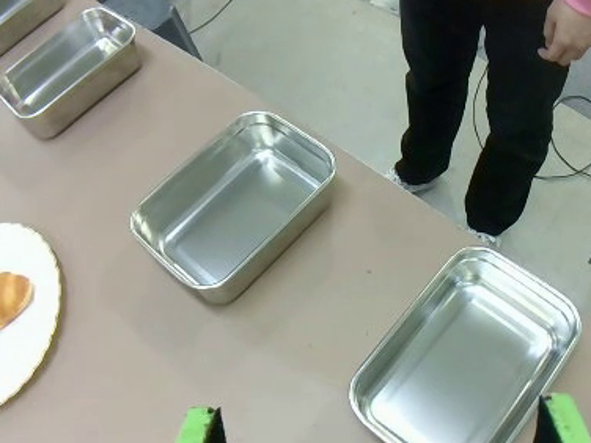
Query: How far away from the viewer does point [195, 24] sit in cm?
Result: Roughly 220.5 centimetres.
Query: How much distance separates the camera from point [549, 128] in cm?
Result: Roughly 110.3 centimetres.
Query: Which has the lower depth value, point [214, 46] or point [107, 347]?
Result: Point [107, 347].
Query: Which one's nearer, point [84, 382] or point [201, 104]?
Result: Point [84, 382].
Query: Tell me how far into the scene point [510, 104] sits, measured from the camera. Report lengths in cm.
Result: Roughly 104.1 centimetres.
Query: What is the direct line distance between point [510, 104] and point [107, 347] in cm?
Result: Roughly 87.2 centimetres.
